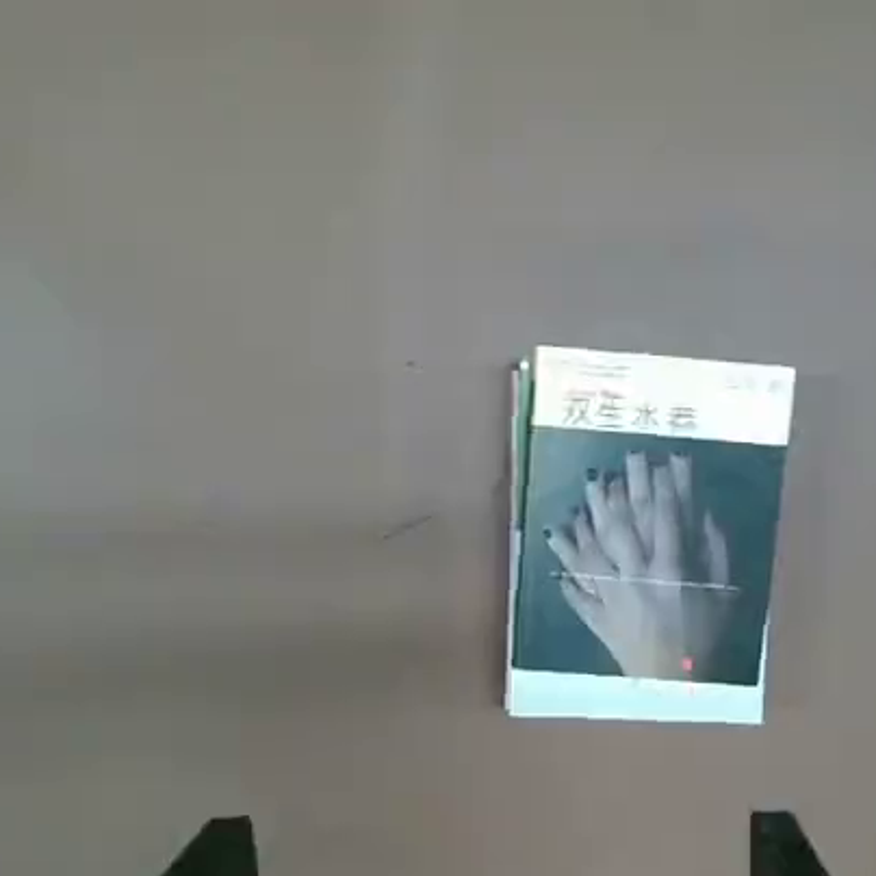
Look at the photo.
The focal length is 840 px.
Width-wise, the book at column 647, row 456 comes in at 171 mm.
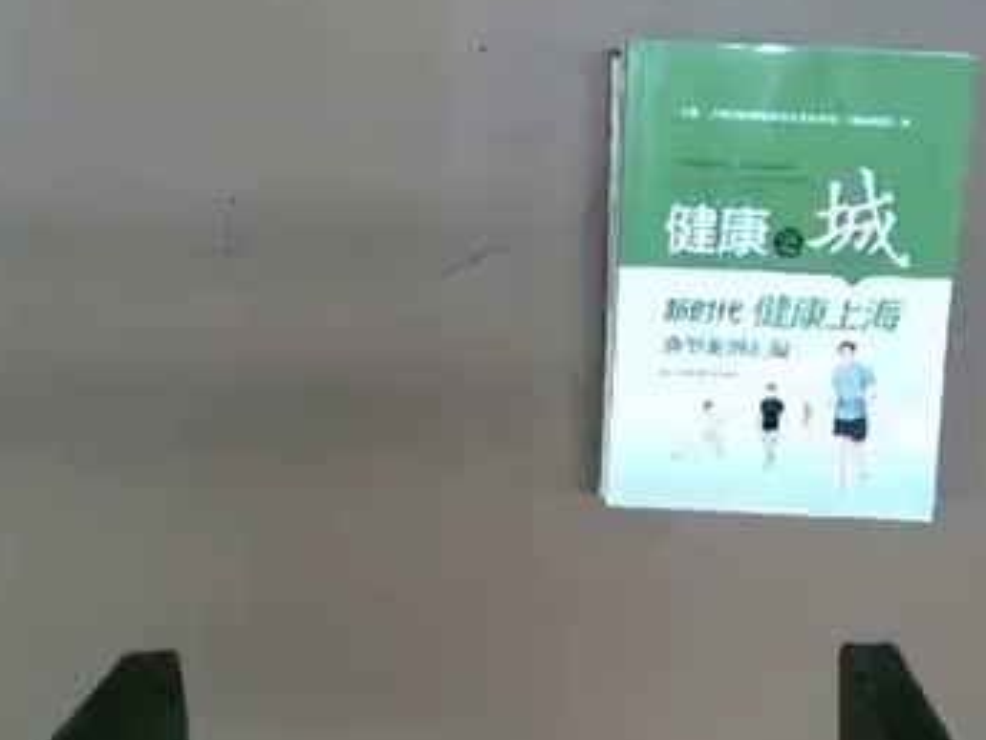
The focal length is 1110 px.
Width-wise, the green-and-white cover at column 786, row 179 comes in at 172 mm.
